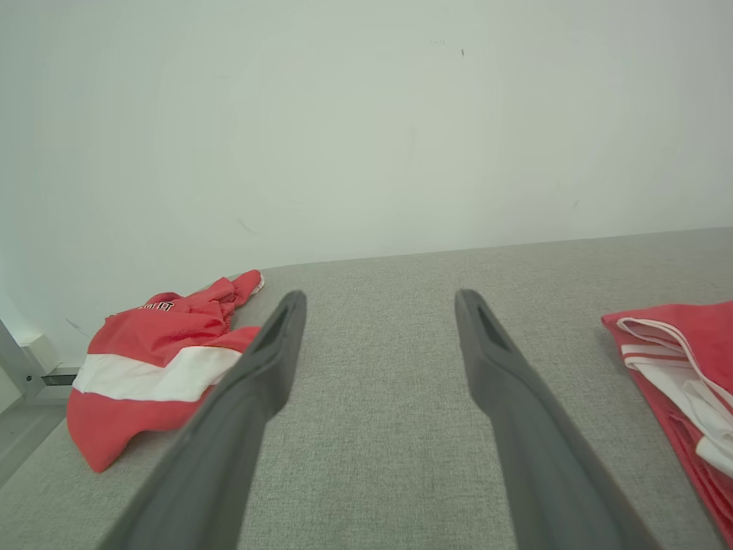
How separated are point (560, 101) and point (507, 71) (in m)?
0.09

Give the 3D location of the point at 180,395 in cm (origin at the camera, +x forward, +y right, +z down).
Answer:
(25.6, -13.0, 8.5)

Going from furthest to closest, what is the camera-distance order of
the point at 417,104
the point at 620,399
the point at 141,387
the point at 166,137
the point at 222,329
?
the point at 166,137 → the point at 417,104 → the point at 222,329 → the point at 141,387 → the point at 620,399

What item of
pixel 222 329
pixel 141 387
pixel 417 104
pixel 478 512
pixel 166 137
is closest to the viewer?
pixel 478 512

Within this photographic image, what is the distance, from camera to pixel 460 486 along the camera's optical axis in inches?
8.00

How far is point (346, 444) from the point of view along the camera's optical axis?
239 mm

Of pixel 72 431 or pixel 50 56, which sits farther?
pixel 50 56

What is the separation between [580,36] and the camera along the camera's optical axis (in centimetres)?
52.3

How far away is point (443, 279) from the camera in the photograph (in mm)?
407

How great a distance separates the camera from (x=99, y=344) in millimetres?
345

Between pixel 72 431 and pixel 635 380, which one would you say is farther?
pixel 72 431

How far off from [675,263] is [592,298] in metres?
0.13

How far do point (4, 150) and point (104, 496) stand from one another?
76.8 cm

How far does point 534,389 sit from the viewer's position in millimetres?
71

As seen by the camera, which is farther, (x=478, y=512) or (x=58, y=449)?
(x=58, y=449)

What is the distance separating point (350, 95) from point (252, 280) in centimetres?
33.5

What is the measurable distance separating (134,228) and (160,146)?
0.571ft

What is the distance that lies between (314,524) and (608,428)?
0.18 m

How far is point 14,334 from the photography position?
0.84 meters

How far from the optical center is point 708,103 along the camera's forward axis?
0.54 m

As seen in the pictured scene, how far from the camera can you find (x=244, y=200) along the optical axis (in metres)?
0.67

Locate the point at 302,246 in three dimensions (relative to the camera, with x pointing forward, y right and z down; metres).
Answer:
(0.694, -0.119, -0.052)

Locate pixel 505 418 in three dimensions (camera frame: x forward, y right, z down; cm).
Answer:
(7.3, 2.8, 2.9)
